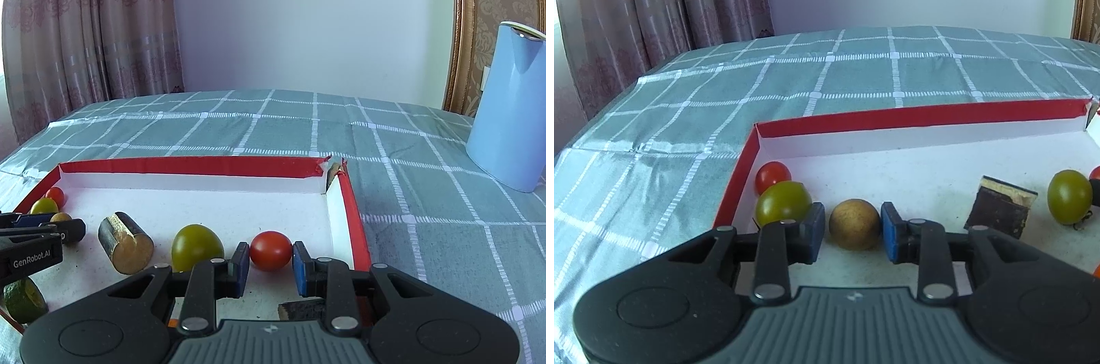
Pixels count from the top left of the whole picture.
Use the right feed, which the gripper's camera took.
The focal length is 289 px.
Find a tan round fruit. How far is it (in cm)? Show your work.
Position in the image: (853, 223)
Endpoints: (854, 198), (854, 250)
Apparent size = 250 - 198 = 52 px
Physical size: about 2.9 cm
Distance = focal length * physical size / apparent size = 289 * 2.9 / 52 = 16.1 cm
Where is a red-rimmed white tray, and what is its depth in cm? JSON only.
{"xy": [940, 117], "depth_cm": 22.3}
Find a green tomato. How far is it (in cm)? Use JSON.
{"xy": [783, 205], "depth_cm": 15.7}
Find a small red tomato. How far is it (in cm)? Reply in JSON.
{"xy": [773, 175], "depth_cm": 18.9}
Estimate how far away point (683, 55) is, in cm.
56.9
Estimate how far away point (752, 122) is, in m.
0.290
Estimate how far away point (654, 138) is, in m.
0.282
